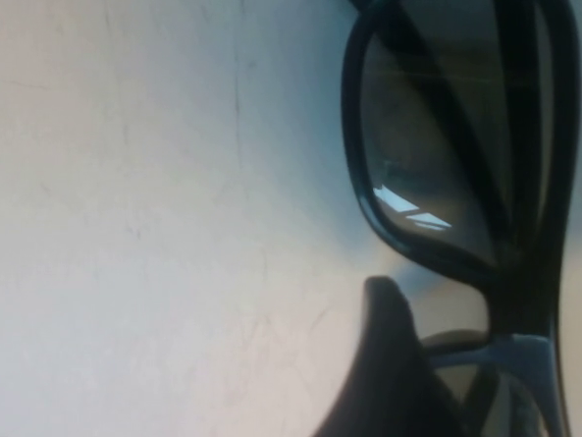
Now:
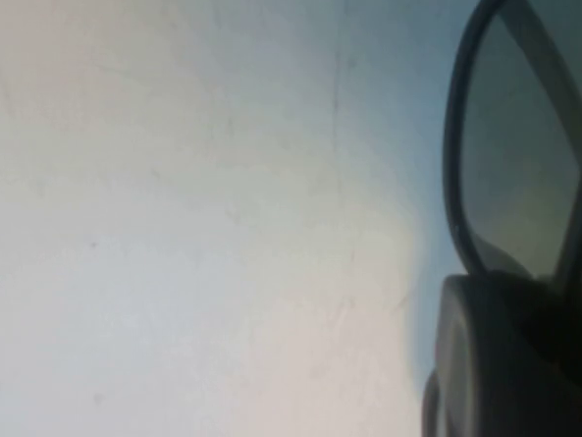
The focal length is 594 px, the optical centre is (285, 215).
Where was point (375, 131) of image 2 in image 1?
[283, 134]
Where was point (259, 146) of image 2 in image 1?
[165, 154]
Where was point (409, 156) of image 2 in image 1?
[320, 158]
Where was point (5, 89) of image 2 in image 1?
out of view
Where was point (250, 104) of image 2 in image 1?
[153, 111]
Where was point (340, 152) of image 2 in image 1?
[249, 157]
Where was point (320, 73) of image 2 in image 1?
[222, 76]
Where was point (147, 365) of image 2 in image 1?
[64, 390]
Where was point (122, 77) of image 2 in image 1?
[14, 87]
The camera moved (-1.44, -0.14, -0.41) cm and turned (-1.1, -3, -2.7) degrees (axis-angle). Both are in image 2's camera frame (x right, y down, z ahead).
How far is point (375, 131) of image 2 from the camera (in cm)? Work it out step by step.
Match in image 1: (283, 134)
Lens distortion: small
Corrected for the turn = (283, 134) rotated by (1.1, 3, 2.7) degrees = (318, 123)
Shift in x = 318 - 375 = -57 px
Pixels from centre = 318 - 285 = 33 px
Depth = (focal length * move right - pixels from centre * move ahead) / shift = (594 * (-1.44) - 33 * (-0.41)) / (-57) = (-855.36 - (-13.53)) / (-57) = -841.83 / (-57) = 14.8 cm
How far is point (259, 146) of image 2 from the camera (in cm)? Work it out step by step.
Match in image 1: (165, 154)
Lens distortion: small
Corrected for the turn = (165, 154) rotated by (1.1, 3, 2.7) degrees = (200, 138)
Shift in x = 200 - 259 = -59 px
Pixels from centre = 200 - 285 = -85 px
Depth = (focal length * move right - pixels from centre * move ahead) / shift = (594 * (-1.44) - (-85) * (-0.41)) / (-59) = (-855.36 - 34.85) / (-59) = -890.21 / (-59) = 15.1 cm
